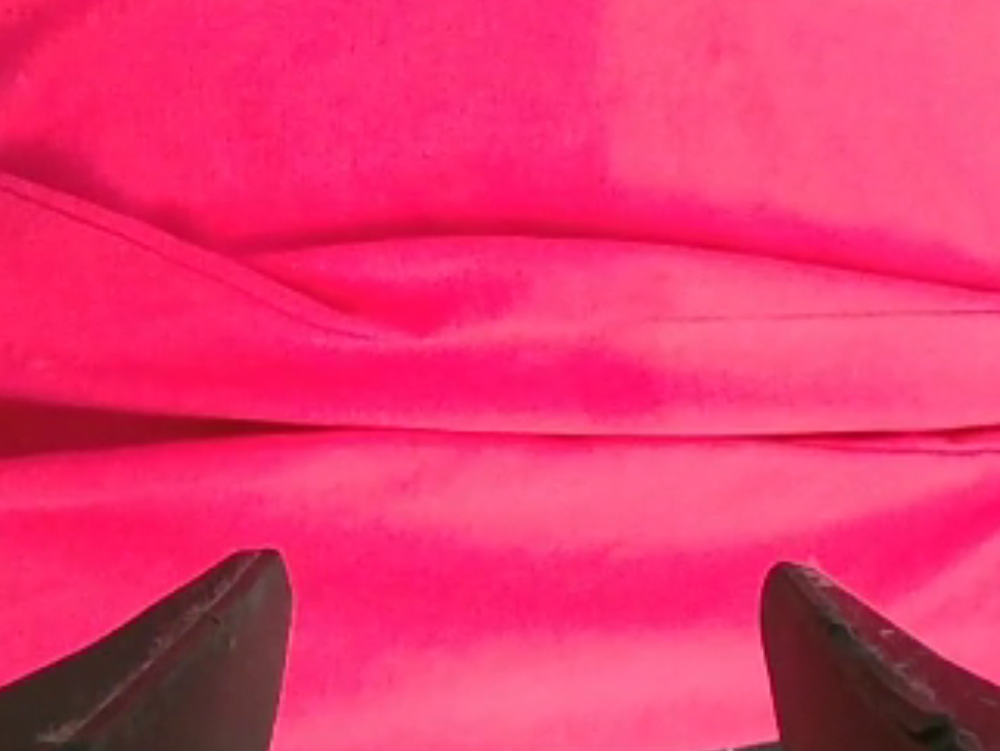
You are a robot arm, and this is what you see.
TCP approach distance the cloth at pixel (x=110, y=178): 0.096 meters.
the cloth at pixel (x=110, y=178) left or right of hand: Left.
